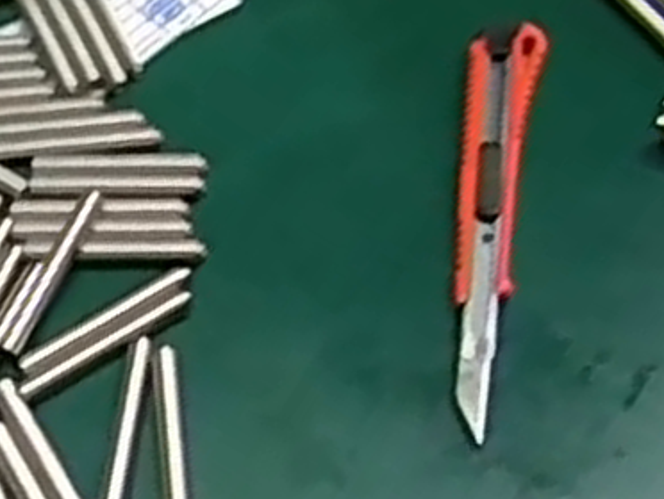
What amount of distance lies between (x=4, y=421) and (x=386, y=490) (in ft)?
0.384

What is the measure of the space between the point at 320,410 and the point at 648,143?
0.482 ft

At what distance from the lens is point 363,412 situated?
1.390ft

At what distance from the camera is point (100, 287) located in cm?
45.3

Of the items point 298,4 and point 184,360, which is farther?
point 298,4

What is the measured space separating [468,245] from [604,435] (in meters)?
0.076

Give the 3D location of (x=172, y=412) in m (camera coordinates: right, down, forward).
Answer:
(-0.048, 0.049, 0.424)

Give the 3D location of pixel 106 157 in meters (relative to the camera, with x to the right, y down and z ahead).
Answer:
(-0.077, -0.031, 0.476)

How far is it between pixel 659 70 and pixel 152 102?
17.9cm

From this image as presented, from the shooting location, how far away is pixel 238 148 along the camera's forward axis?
477mm

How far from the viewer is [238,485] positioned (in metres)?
0.412

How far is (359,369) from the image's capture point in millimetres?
431

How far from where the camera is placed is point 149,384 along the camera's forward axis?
428 millimetres

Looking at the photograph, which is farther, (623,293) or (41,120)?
(41,120)

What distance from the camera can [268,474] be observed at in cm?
41.5

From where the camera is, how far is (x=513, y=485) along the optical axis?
405 mm

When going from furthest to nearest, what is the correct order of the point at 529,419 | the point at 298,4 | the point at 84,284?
1. the point at 298,4
2. the point at 84,284
3. the point at 529,419

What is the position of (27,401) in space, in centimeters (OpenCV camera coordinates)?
(-9.2, 4.6, 42.9)

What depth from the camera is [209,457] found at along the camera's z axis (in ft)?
1.366

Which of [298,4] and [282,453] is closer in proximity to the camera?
[282,453]

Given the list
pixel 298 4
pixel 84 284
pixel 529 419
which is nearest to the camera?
pixel 529 419

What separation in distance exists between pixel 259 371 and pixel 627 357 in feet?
0.375

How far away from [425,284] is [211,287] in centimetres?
6.9
